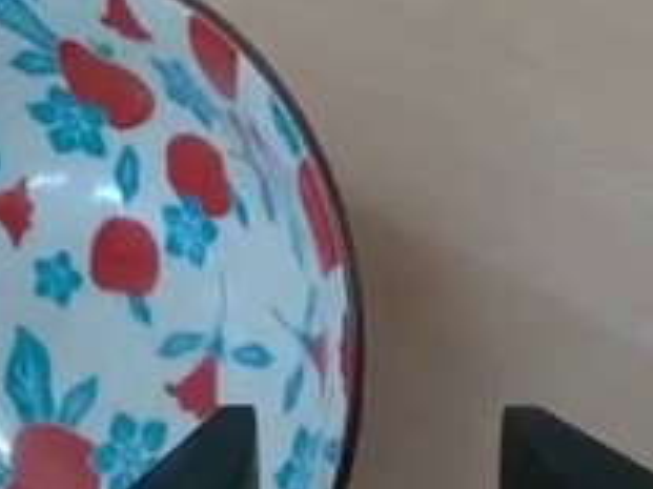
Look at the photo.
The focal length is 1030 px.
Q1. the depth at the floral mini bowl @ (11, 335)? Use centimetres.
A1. ~17.1 cm

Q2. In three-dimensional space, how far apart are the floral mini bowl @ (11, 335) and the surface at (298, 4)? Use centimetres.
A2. ~7.9 cm

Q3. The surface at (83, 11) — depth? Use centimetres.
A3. ~14.9 cm

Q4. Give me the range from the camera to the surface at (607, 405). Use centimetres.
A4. ~15.6 cm

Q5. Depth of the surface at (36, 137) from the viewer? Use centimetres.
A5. ~16.6 cm

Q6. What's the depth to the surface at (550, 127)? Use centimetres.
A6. ~16.7 cm

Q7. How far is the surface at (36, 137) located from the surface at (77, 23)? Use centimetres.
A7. ~2.4 cm

